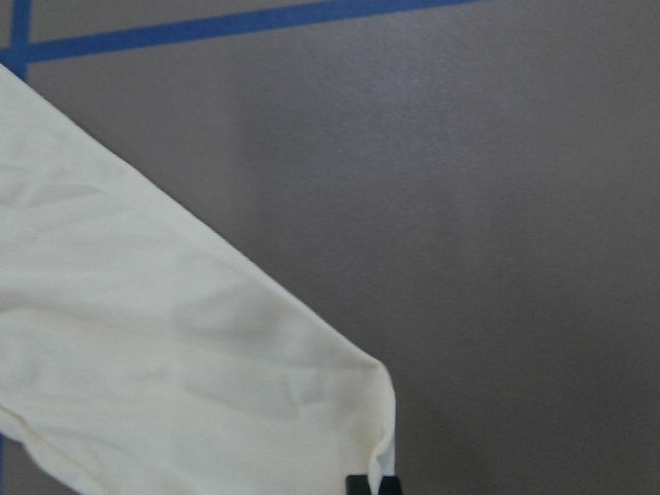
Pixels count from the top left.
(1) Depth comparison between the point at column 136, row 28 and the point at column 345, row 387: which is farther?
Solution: The point at column 136, row 28.
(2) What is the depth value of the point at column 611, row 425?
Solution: 6.4 in.
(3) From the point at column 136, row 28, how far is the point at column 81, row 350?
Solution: 5.6 in.
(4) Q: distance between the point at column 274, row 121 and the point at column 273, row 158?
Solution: 0.6 in.
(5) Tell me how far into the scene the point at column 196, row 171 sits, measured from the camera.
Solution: 7.8 in.
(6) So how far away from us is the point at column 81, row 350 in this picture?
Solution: 7.5 in.
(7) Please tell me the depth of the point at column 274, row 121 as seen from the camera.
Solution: 7.8 in.
